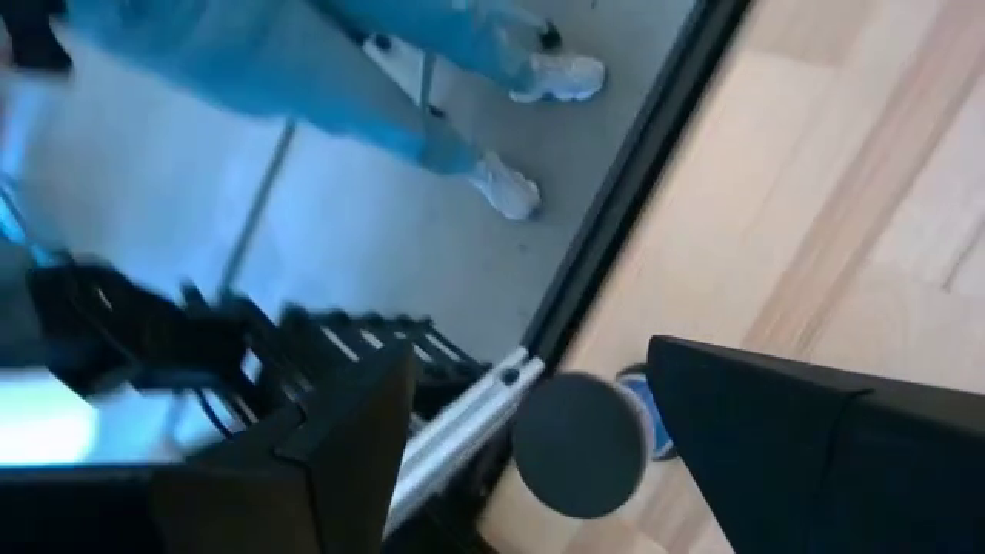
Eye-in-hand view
Relative to the gripper's fingertips, the lone black cylinder is positioned 18 mm to the right, 50 mm down and 34 mm forward.
